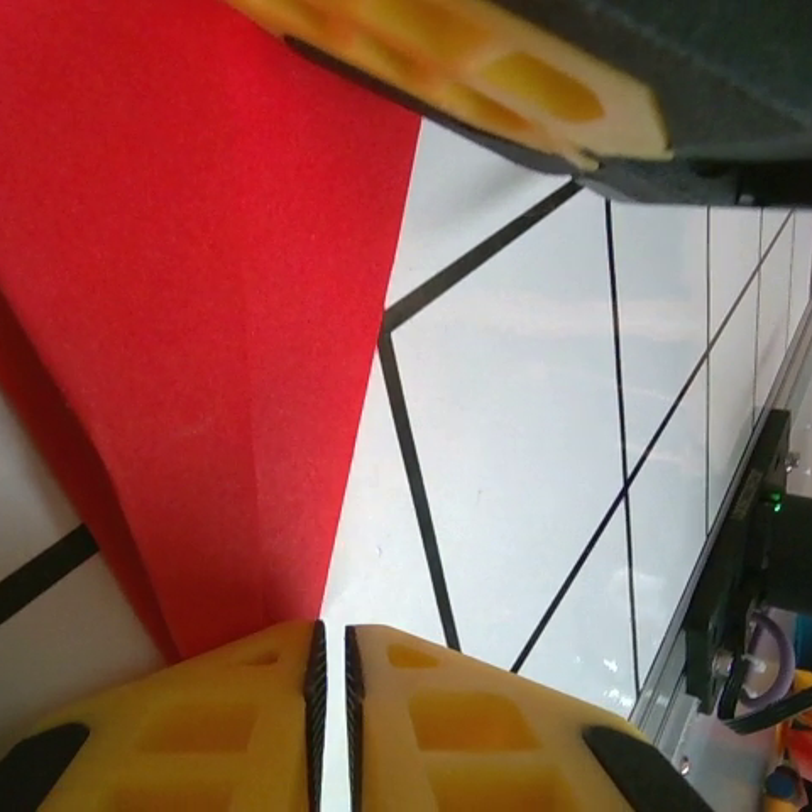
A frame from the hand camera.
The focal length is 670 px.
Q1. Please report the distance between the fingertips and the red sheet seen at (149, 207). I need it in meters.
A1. The fingertips are 0.063 meters from the red sheet seen at (149, 207).

